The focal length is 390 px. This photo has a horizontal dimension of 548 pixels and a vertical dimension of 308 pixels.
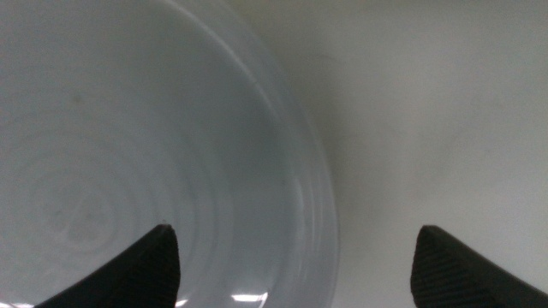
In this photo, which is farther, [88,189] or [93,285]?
[88,189]

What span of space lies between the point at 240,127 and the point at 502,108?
0.086 metres

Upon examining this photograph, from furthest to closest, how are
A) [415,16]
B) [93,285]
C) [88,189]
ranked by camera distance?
[88,189] → [415,16] → [93,285]

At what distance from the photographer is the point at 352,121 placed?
13.0 centimetres

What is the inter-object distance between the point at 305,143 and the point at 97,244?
0.288 feet

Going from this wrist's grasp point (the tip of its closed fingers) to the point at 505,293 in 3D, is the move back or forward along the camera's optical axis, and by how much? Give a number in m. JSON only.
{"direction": "back", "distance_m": 0.040}

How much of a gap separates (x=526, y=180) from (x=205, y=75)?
0.375 feet

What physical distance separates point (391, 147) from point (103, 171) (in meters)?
0.102

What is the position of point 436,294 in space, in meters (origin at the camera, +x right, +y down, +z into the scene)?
(0.045, 0.037, 0.103)

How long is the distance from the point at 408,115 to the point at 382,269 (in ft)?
0.192

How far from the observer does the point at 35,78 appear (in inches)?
5.16

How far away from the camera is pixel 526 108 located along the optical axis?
126 mm

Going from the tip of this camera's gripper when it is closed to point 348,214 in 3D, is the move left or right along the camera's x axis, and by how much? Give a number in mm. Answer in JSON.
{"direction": "right", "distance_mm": 22}

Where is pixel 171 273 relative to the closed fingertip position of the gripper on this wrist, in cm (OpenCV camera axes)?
(-3.6, 0.2, -0.6)

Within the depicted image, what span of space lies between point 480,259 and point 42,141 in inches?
5.56

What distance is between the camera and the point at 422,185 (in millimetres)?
135

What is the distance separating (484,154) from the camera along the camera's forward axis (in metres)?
0.131

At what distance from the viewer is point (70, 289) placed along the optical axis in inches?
3.19

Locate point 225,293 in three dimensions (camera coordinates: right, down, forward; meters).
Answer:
(-0.016, 0.053, 0.149)

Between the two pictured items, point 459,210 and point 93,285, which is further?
point 459,210

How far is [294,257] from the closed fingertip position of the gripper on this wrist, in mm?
24

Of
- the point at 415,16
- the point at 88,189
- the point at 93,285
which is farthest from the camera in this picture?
the point at 88,189

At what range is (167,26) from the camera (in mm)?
125

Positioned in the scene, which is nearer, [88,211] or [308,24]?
[308,24]

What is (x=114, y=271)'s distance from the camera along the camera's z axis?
8.8 centimetres

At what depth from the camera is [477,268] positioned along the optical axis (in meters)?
0.089

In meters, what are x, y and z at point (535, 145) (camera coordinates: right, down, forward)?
(0.089, -0.003, 0.129)
